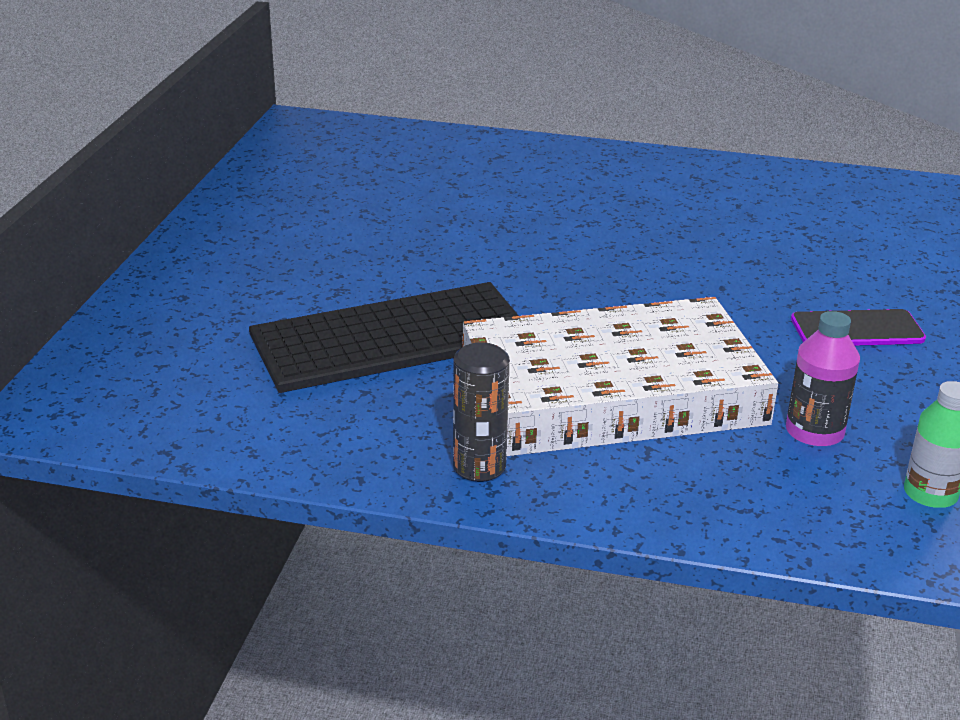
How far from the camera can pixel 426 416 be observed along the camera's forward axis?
4.629ft

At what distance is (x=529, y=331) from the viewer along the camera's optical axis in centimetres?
145.5

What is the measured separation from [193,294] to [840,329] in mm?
766

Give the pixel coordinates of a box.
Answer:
(627, 374)

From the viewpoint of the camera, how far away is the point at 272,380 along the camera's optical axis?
1.460m

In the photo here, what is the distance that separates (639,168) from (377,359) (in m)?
0.650

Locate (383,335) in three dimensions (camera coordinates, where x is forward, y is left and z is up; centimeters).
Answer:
(151.5, 10.9, 2.8)

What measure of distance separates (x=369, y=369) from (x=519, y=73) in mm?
3428

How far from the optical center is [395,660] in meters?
2.316

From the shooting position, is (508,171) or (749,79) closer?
(508,171)

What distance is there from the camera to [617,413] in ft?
4.445

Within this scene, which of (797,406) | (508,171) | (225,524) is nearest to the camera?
(797,406)

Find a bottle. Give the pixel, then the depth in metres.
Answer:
(823,383), 1.338 metres

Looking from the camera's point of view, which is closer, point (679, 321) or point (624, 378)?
point (624, 378)

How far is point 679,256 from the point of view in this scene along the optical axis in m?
1.724

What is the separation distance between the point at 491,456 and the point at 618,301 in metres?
0.396

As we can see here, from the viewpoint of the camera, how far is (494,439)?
1.290 m

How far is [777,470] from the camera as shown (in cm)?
134.2

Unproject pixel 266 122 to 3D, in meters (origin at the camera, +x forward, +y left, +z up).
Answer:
(2.073, 0.331, 0.368)
